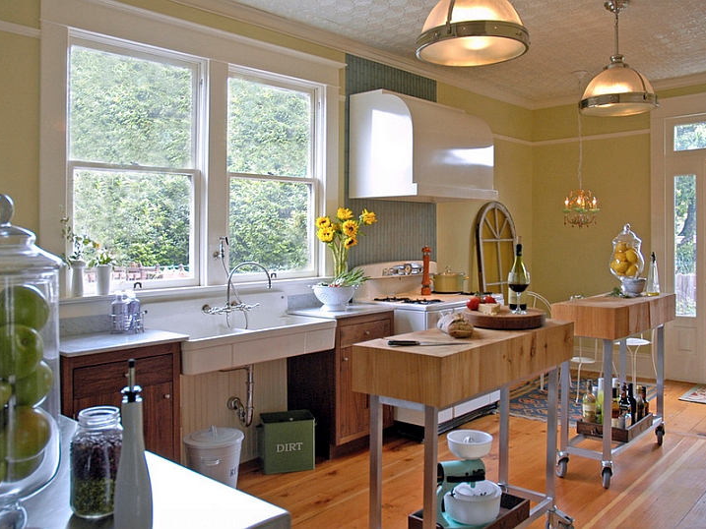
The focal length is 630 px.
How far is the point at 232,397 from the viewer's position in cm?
409

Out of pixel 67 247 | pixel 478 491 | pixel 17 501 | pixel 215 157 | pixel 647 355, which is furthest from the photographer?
pixel 647 355

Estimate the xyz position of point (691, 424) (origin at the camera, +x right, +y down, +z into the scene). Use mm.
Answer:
(2665, 1259, 4950)

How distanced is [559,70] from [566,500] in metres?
3.99

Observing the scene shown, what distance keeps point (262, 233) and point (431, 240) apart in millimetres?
1979

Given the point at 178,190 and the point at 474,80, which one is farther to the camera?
the point at 474,80

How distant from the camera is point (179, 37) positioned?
3.85m

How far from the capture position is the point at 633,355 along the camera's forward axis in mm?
5654

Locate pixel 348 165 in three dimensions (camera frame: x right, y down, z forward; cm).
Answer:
(-4, -78, 501)

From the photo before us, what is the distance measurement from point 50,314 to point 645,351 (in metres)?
6.75

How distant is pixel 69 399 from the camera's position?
9.22ft

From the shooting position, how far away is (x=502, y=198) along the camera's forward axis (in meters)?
6.88

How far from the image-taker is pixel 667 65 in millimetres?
5757

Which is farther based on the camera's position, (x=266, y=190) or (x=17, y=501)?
(x=266, y=190)

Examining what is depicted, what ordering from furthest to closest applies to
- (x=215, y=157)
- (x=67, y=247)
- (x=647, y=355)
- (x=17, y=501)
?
(x=647, y=355) → (x=215, y=157) → (x=67, y=247) → (x=17, y=501)

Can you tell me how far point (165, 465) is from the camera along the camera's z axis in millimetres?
1217

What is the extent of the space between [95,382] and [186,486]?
6.63 feet

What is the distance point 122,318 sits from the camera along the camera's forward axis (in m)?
3.41

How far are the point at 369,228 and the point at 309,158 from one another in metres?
0.79

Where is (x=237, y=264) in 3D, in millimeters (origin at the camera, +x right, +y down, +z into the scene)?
(-775, 3, 4261)

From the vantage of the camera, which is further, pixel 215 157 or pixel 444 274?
pixel 444 274

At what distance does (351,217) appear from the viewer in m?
4.86

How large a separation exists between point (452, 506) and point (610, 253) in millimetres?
4890
